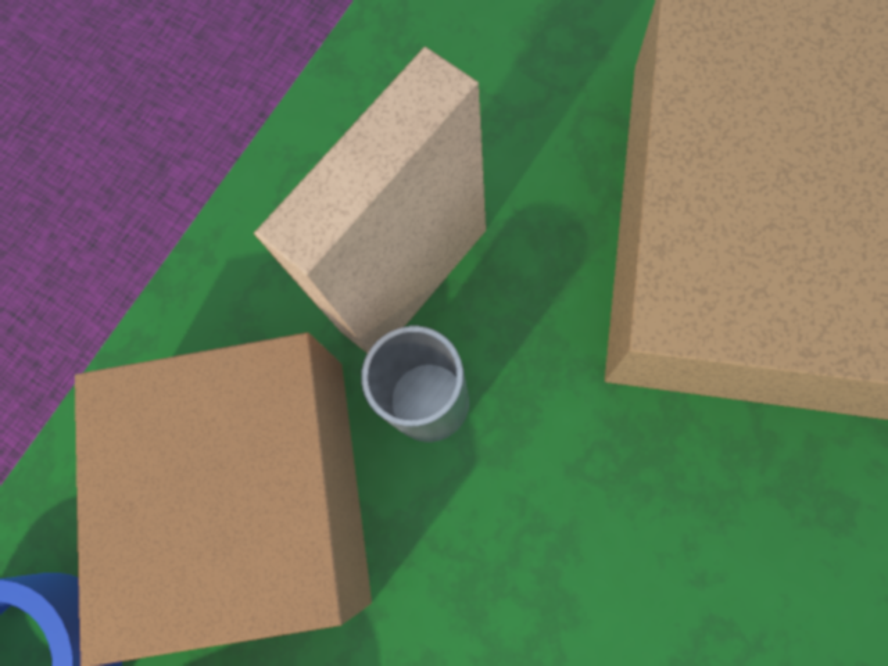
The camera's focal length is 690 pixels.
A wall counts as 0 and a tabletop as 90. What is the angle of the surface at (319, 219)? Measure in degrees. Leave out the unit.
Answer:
90
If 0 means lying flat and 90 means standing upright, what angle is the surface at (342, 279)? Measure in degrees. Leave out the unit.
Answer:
90
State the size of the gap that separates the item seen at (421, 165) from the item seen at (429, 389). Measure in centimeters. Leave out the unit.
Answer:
1.8
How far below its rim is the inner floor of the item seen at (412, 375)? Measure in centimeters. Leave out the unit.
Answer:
7.9
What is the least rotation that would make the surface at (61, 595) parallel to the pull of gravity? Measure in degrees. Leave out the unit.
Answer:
0
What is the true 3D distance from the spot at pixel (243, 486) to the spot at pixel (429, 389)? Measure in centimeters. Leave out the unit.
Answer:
12.6
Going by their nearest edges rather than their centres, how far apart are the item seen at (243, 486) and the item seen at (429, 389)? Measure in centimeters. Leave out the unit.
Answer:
2.6
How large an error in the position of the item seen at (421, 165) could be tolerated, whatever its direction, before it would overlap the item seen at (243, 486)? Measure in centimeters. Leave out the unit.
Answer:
1.5
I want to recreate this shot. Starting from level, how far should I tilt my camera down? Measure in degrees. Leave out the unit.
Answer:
75
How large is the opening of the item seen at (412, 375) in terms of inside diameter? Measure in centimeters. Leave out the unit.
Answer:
4.4
